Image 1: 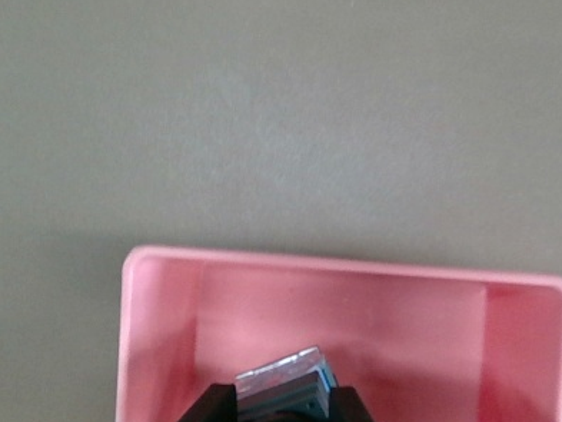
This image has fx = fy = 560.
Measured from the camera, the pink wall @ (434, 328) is 23.7 cm away.
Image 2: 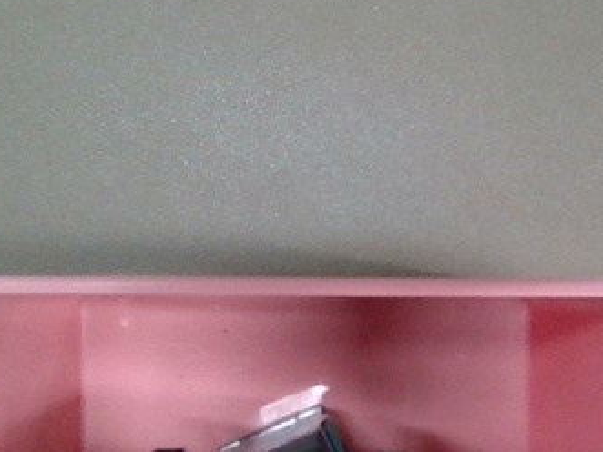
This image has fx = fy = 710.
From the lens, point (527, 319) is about 19.4 cm away.
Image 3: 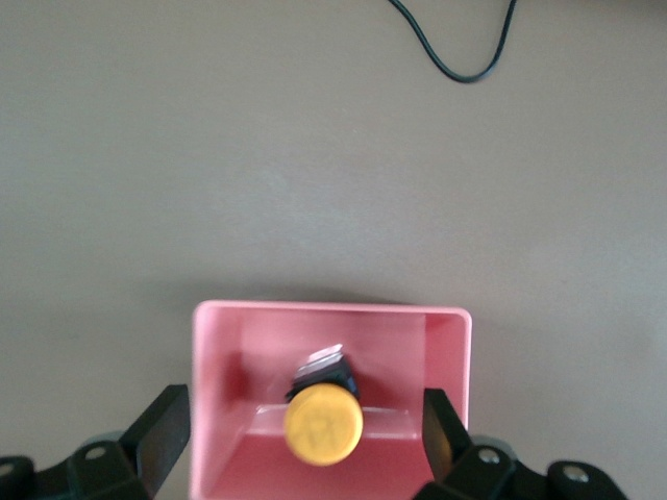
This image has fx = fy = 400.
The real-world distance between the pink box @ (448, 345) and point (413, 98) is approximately 16.8 cm.
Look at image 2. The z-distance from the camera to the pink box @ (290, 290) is 14.1 cm.
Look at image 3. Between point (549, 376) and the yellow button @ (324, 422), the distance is 17.5 cm.
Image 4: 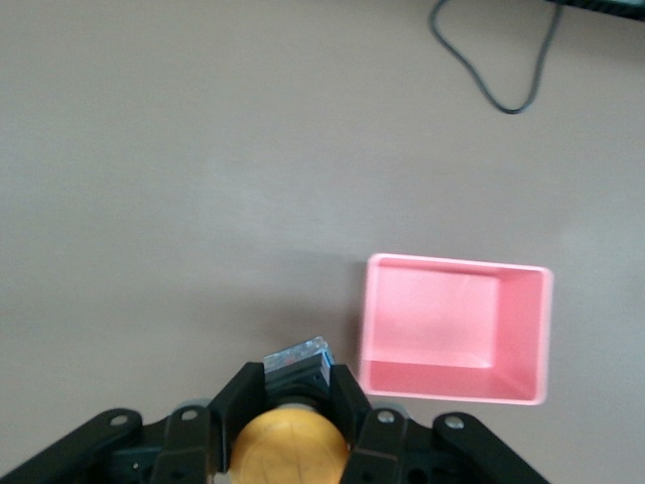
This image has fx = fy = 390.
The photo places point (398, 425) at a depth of 11.1 cm.
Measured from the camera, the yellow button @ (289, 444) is 11.6 cm away.
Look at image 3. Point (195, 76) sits 28.1 cm from the camera.
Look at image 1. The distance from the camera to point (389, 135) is 24.1 cm.
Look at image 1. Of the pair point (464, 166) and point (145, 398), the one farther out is point (464, 166).
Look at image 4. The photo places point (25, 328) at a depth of 35.6 cm.
